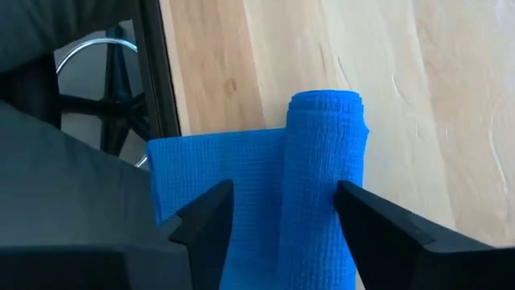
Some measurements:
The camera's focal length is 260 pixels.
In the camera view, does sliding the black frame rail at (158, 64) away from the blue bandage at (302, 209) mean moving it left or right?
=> left
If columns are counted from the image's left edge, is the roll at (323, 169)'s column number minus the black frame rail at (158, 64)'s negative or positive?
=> positive
